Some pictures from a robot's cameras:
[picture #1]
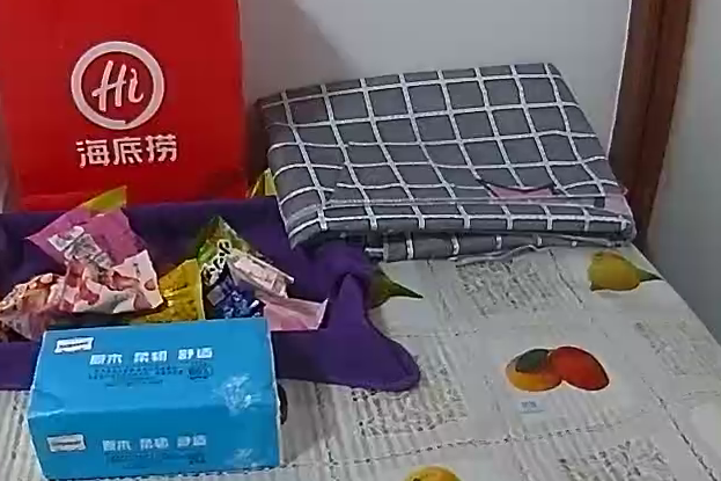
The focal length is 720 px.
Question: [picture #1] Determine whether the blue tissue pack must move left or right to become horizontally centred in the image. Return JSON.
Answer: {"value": "right"}

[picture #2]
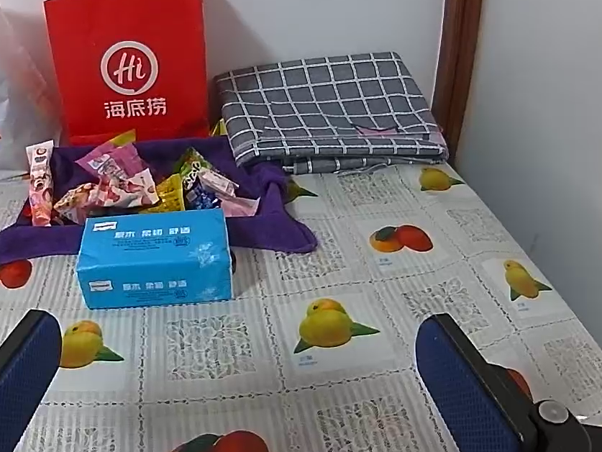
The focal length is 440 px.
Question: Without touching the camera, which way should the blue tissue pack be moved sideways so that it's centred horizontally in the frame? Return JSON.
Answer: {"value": "right"}

